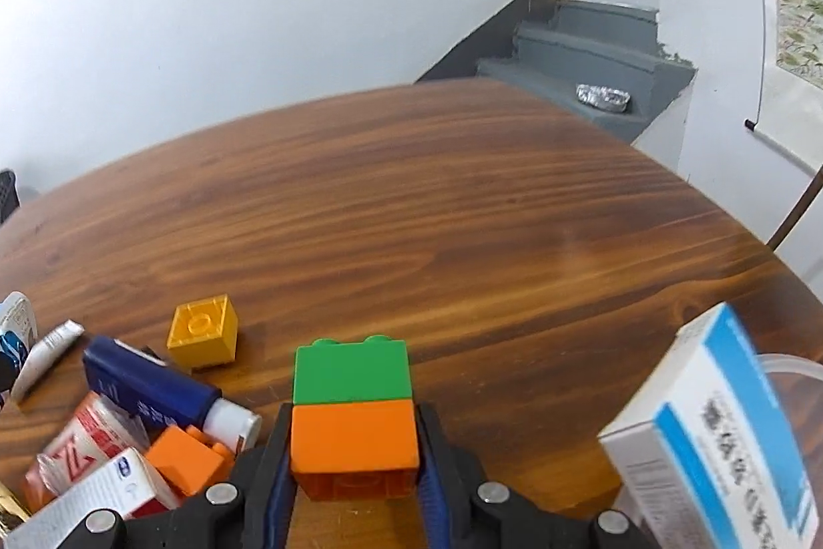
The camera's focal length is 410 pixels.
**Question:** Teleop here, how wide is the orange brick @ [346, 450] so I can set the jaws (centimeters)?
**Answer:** about 3.1 cm

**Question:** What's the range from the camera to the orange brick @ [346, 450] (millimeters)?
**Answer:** about 95 mm

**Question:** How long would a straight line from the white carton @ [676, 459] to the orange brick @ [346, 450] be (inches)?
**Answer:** about 3.3 in

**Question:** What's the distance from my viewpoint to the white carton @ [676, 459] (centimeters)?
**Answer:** about 7.2 cm

